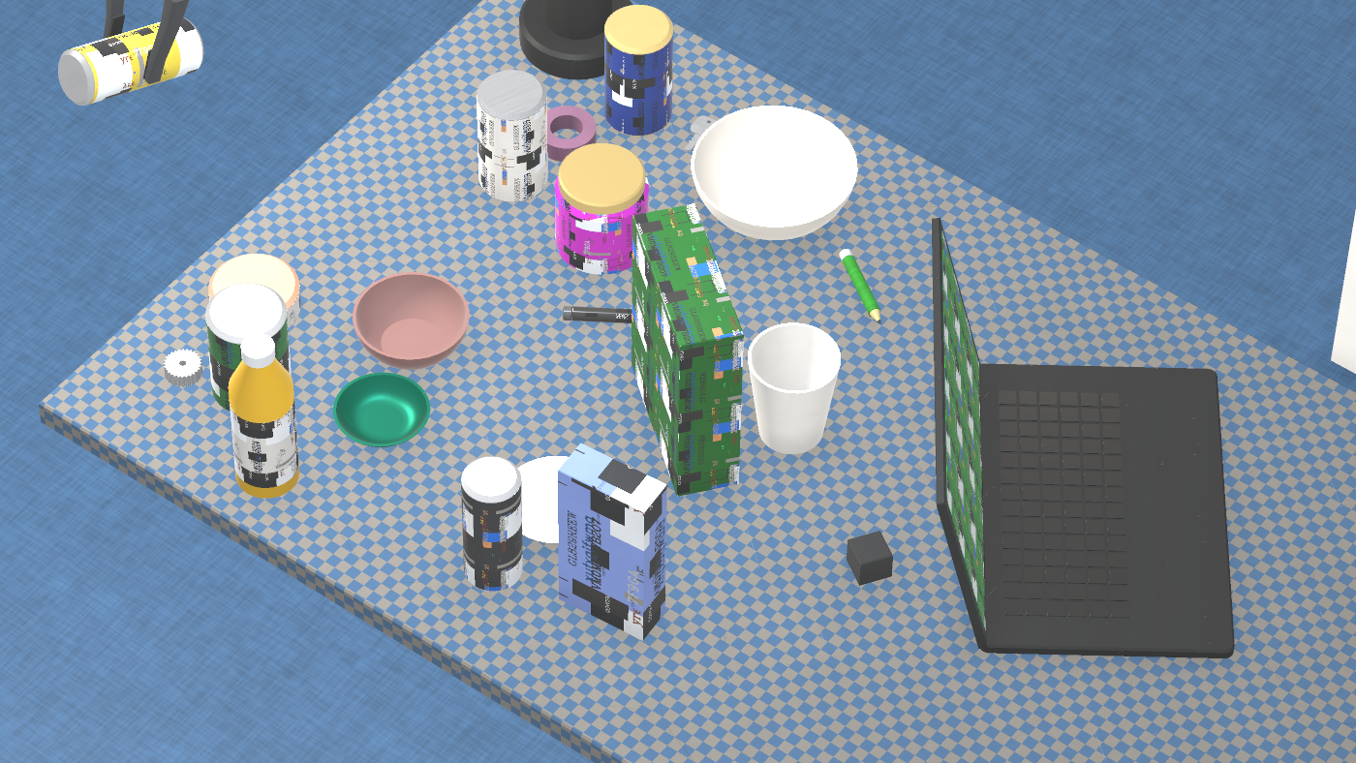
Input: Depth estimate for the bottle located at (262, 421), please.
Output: About 4.61 m from the camera.
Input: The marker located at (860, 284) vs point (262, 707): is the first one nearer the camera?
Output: Yes.
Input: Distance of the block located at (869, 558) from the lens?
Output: It's about 4.61 m away.
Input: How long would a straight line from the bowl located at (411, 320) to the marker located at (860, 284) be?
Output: Estimated: 0.42 m.
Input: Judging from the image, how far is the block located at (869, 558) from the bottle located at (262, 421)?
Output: Close to 0.56 m.
